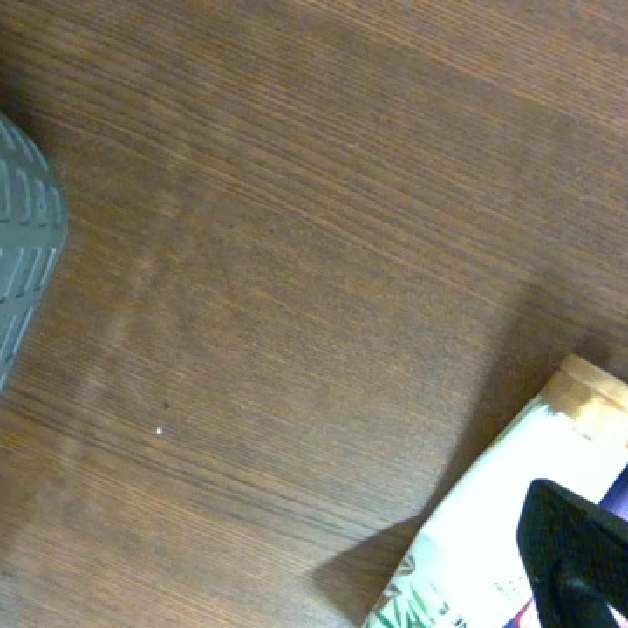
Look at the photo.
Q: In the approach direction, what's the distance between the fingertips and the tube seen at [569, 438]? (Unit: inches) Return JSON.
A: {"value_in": 5.7}
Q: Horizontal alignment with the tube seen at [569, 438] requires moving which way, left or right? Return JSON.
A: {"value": "right"}
